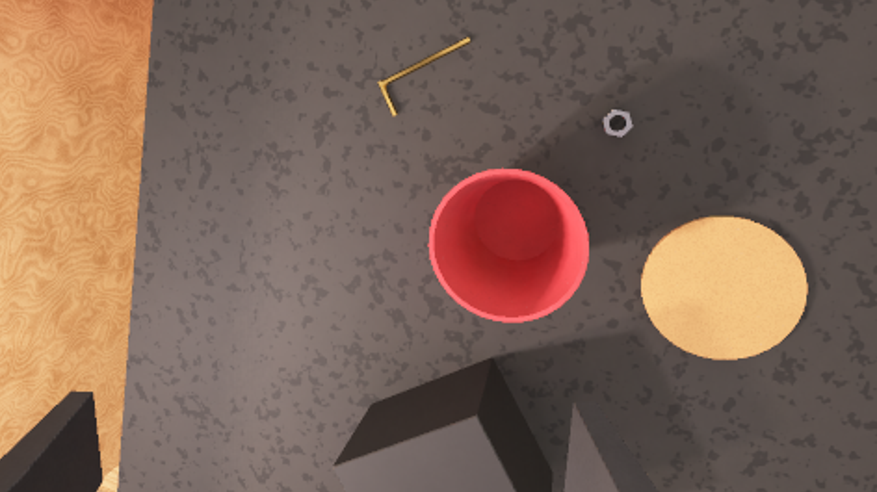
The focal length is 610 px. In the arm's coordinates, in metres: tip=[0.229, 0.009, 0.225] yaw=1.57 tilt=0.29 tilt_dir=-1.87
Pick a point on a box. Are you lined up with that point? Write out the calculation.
Box: at (448, 479)
Going straight down, the gripper lands at: (495, 197)
Error right in the picture ≈ -0.011 m
Error up in the picture ≈ -0.164 m
Picture right, in the arm's axes = (cos(yaw), sin(yaw)) = (cos(1.57), sin(1.57)) = (0.001, 1.000)
Picture up, in the arm's axes = (-sin(yaw), cos(yaw)) = (-1.000, 0.001)
Move = error right × picture right + error up × picture up = -0.011 × (0.001, 1.000) + (-0.164) × (-1.000, 0.001) = (0.164, -0.011) m
Target = tip + move = (0.229, 0.009) + (0.164, -0.011) = (0.393, -0.002) m
Length of the move = √(0.164² + (-0.011)²) = 0.164 m
Lined up (within 0.02 m)? 0.164 ≥ 0.02, so no
